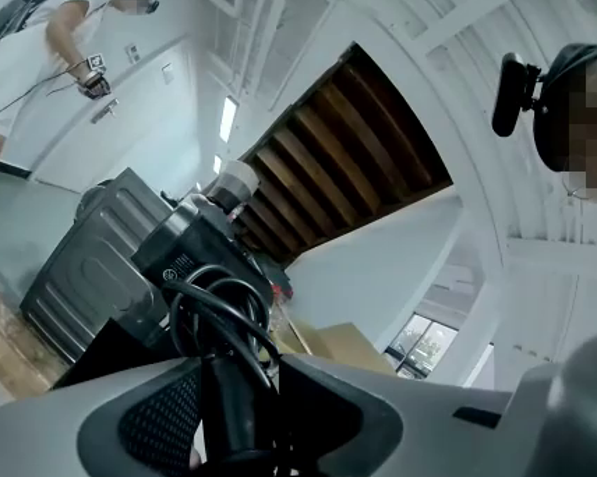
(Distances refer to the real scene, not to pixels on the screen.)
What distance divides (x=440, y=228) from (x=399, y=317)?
0.784 meters

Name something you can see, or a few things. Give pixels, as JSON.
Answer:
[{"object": "bystander", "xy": [27, 48]}]

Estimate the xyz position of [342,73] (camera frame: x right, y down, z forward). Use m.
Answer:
(0.388, -1.245, 1.422)

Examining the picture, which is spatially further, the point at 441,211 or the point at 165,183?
the point at 165,183

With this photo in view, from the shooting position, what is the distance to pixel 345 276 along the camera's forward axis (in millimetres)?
1912

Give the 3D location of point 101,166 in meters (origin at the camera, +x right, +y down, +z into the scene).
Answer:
(-2.353, -0.959, 1.816)

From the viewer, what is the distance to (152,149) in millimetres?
2613

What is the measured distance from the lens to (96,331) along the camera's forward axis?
1.762 ft

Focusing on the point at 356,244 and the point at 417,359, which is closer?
the point at 356,244

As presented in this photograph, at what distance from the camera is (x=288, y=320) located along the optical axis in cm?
113.6

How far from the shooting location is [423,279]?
133.0cm

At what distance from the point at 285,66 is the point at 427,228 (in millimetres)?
1883

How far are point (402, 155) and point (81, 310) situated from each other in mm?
2270

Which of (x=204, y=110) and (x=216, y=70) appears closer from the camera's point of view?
(x=216, y=70)

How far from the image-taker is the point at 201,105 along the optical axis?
283.7 cm

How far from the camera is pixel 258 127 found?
2.770 metres

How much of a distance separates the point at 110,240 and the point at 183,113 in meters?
2.997

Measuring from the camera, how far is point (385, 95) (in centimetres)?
143.8
